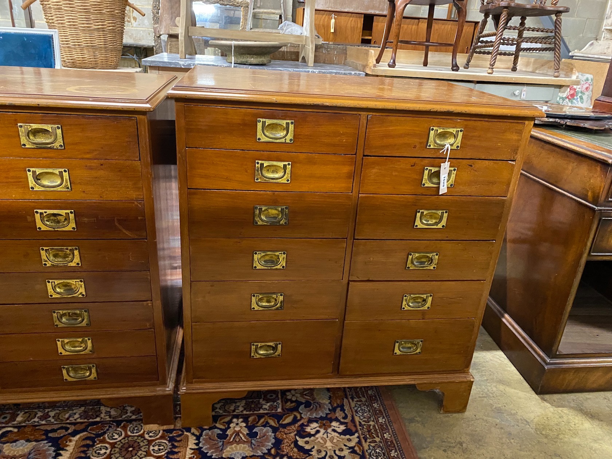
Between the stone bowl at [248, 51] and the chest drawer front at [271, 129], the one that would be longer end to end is the chest drawer front.
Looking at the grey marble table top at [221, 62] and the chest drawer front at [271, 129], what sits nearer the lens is the chest drawer front.
